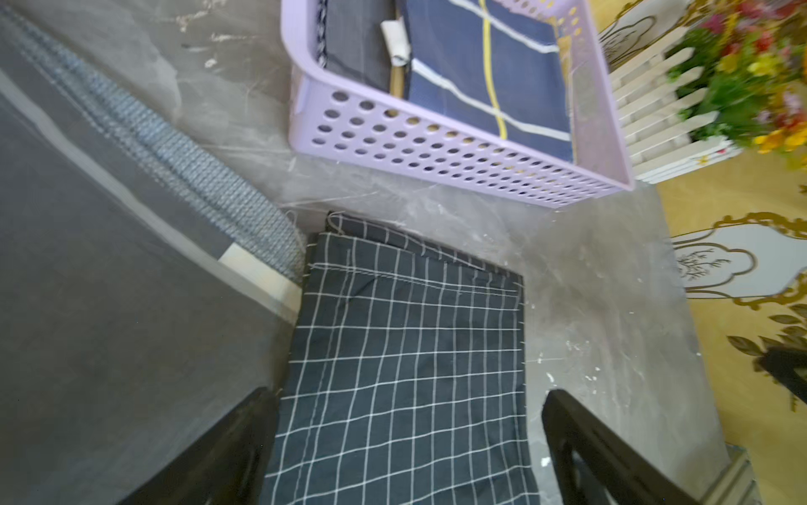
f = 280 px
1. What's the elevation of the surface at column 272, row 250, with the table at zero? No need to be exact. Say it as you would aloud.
Two centimetres.
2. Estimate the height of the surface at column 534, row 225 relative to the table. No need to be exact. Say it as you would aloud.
Zero centimetres.
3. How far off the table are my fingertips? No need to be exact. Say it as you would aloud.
Ten centimetres.
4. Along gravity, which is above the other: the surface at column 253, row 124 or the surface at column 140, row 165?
The surface at column 140, row 165.
